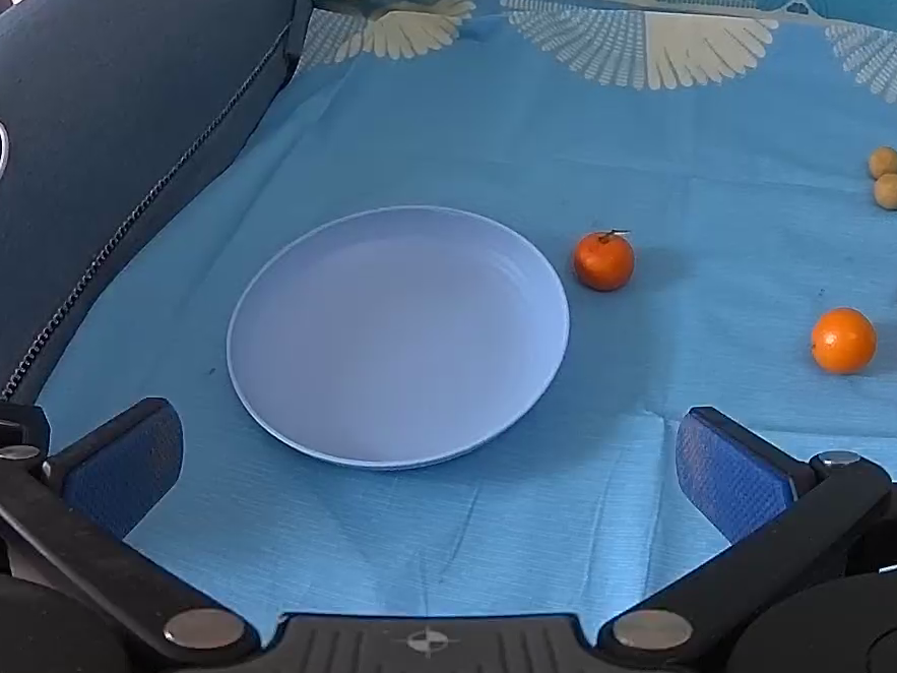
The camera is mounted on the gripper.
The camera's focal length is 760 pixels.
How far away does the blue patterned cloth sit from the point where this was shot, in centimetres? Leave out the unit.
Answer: 56.3
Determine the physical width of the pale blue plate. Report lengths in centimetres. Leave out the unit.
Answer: 19.6
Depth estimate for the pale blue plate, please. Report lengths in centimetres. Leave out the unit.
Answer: 45.7
